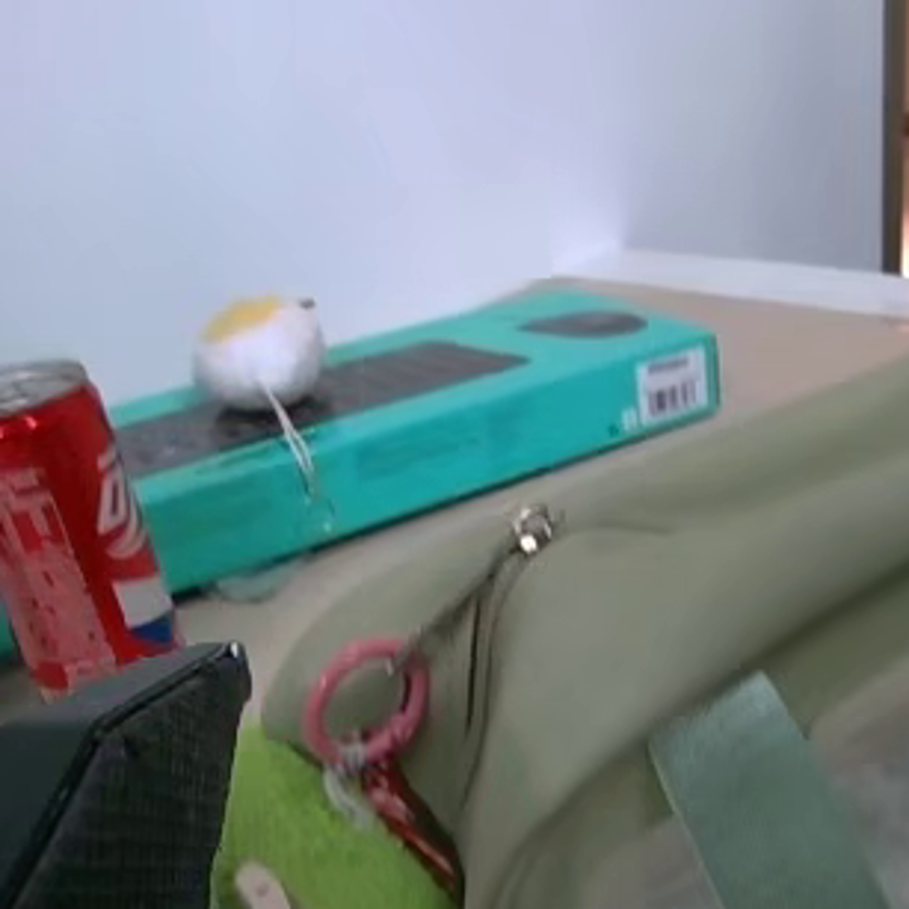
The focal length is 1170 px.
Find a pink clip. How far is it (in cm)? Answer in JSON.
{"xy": [389, 741], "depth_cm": 17.7}
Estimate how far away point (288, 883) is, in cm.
17.6
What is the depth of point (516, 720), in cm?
16.9
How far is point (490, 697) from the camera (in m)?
0.176
